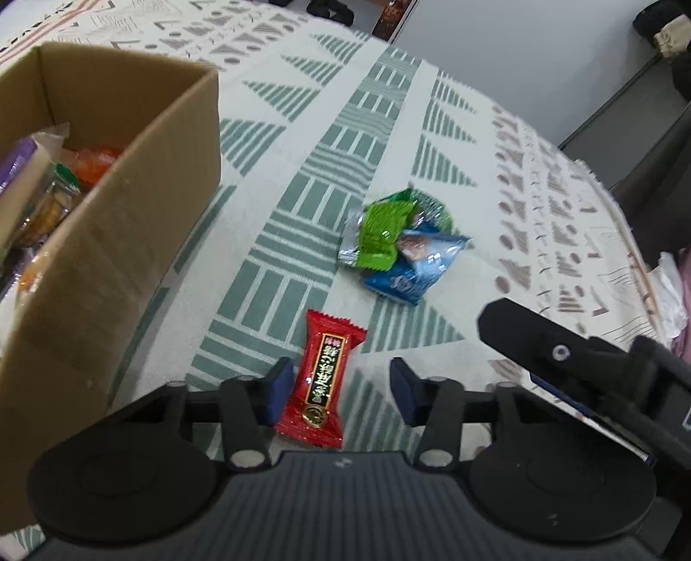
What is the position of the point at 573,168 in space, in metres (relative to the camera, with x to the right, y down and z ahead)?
(0.379, -0.195, 0.399)

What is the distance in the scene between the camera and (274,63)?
0.28 meters

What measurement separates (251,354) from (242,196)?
0.10 m

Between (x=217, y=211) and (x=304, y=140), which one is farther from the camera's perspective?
(x=304, y=140)

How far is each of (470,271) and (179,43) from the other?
39.5 centimetres

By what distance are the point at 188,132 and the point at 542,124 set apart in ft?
5.13

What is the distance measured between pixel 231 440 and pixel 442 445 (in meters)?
0.05

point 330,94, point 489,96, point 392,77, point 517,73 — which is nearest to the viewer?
point 330,94

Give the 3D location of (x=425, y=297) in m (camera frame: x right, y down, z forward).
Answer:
(0.056, 0.007, 0.209)

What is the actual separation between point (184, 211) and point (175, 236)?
0.01 metres

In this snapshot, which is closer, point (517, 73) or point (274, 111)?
point (274, 111)

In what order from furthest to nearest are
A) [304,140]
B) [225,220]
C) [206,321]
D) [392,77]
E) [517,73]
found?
[517,73] > [392,77] > [304,140] > [225,220] > [206,321]

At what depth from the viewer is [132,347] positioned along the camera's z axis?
0.445ft

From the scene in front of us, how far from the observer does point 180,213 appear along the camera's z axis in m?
0.13

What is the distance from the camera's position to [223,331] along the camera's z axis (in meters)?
0.16

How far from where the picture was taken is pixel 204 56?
252mm

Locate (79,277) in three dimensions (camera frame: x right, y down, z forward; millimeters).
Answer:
(-76, -3, 70)

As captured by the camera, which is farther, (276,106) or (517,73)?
(517,73)

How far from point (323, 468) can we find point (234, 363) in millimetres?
108

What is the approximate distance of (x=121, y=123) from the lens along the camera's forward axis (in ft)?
0.42

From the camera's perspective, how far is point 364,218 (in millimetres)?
183

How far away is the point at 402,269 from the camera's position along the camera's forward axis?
0.571 feet

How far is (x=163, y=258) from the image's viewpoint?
0.421ft
